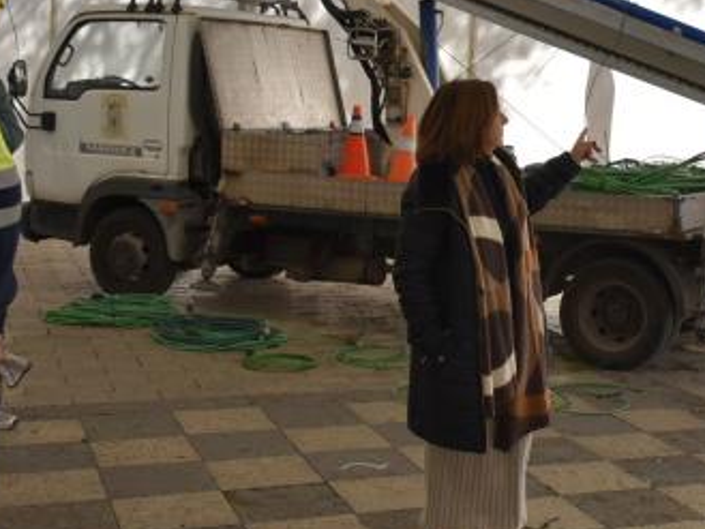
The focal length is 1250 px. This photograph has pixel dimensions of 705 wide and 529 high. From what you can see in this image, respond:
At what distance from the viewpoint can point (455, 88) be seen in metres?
3.83

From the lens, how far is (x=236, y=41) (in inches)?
365

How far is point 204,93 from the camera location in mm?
9069

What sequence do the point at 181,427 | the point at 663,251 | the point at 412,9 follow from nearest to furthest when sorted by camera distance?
the point at 181,427, the point at 663,251, the point at 412,9

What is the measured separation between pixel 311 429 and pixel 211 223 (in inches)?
128

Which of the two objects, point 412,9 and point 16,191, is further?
point 412,9

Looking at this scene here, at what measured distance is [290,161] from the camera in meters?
8.55

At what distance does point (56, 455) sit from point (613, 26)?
12.5 ft

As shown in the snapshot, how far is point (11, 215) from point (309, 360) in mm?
4111

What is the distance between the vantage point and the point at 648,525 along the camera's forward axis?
479 centimetres

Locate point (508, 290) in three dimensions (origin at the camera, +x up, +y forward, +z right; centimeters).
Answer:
(-8, 386, 49)

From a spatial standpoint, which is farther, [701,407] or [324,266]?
[324,266]

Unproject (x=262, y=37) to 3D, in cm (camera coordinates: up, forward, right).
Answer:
(171, 951, -67)

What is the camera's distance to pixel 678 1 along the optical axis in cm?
1057

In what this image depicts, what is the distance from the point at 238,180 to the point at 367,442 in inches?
131

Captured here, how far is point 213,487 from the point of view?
519 cm

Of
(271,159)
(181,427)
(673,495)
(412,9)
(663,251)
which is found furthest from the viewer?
(412,9)

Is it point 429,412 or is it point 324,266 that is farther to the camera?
point 324,266

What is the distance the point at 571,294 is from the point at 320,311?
7.85 feet

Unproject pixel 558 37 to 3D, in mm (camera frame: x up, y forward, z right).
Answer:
(1368, 7376, 1233)

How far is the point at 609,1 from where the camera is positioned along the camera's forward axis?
278 inches

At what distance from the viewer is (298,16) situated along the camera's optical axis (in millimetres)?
10155

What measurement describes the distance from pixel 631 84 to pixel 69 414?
6309mm
